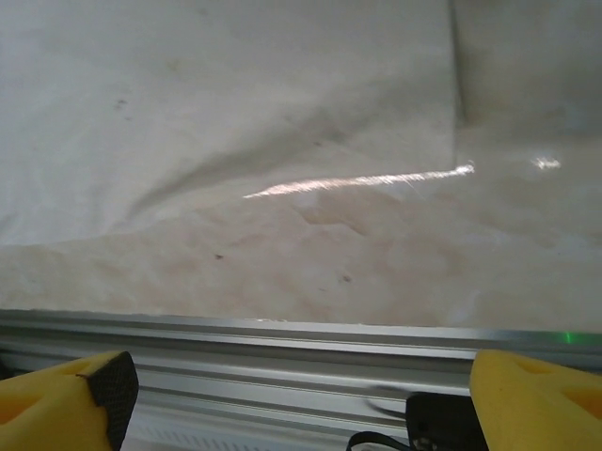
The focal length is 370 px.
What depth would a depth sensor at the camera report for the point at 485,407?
Measured from the camera, the point at 485,407 is 8.7 cm away.

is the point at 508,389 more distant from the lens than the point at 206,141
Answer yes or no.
no

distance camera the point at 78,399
Looking through the camera, the point at 78,399 is about 7.2 cm away.

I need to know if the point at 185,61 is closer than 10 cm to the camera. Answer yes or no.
no

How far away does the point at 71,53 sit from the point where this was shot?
The point at 71,53 appears at a camera distance of 16.5 cm.

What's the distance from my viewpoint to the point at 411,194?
The distance between the camera and the point at 411,194 comes out to 15.4 cm.

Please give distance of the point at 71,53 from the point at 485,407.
The distance from the point at 71,53 to the point at 485,407 is 20.6 cm.

